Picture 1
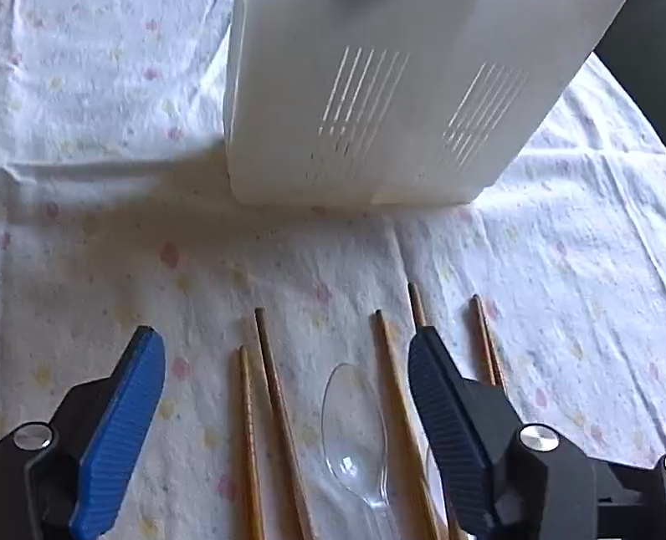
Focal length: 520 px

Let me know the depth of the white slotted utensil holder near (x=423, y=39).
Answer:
0.16 m.
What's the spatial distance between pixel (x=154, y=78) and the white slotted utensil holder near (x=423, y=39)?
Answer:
0.17 m.
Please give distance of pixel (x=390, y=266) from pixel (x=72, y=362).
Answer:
0.14 m.
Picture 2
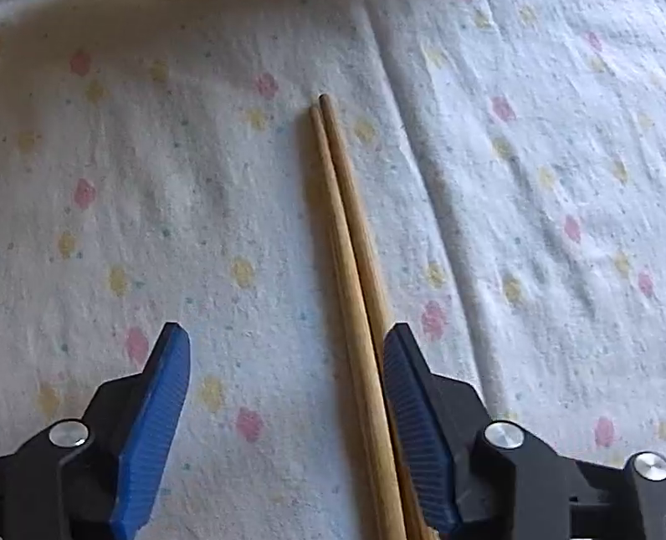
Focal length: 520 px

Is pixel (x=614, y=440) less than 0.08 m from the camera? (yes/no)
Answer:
No.
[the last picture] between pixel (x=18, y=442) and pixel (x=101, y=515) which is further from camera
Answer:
Pixel (x=18, y=442).
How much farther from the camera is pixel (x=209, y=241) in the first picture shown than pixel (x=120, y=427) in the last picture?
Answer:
0.14 m.
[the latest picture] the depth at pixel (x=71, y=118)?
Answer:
0.15 m.
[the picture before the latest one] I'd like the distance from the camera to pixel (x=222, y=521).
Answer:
0.17 m.
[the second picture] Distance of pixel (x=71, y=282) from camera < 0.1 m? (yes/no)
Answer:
No.
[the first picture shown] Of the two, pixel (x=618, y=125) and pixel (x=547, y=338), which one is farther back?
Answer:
Pixel (x=618, y=125).
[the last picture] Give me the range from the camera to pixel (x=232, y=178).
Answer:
0.15 m.
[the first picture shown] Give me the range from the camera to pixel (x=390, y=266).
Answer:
0.23 m.
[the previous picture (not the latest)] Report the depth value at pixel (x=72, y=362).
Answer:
0.18 m.
